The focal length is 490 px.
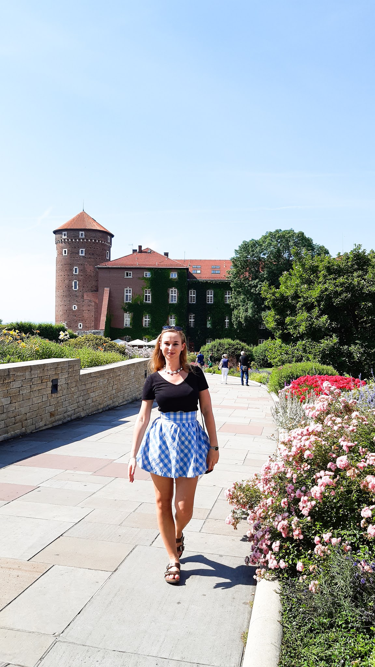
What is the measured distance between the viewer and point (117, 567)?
3646 millimetres

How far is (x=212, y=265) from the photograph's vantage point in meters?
64.9

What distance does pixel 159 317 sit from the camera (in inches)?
2301

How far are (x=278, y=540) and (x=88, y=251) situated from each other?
6304 centimetres

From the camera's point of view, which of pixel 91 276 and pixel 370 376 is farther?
pixel 91 276

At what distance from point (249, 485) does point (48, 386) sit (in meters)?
6.05

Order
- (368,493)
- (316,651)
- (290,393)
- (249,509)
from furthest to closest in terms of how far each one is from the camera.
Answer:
(290,393), (249,509), (368,493), (316,651)

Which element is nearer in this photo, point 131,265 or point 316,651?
point 316,651

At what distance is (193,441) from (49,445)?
4.95 metres

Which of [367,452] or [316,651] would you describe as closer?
[316,651]

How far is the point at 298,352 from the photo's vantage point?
1888 centimetres

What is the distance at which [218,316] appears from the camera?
192 ft

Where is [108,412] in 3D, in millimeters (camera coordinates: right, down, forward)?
(-2010, 2010, 12438)

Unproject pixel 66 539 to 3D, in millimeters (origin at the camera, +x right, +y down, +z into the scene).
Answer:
(-1015, 1733, 4094)

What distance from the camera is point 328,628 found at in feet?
8.77

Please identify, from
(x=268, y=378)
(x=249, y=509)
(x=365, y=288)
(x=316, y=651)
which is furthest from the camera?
(x=268, y=378)

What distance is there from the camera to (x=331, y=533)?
3162mm

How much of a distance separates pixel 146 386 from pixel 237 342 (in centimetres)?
3862

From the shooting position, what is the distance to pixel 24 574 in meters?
3.47

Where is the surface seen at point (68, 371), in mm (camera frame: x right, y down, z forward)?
(-2475, 782, 10117)

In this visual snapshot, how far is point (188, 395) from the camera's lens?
3.53 metres

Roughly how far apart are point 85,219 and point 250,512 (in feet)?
216

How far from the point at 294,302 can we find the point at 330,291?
1753 mm
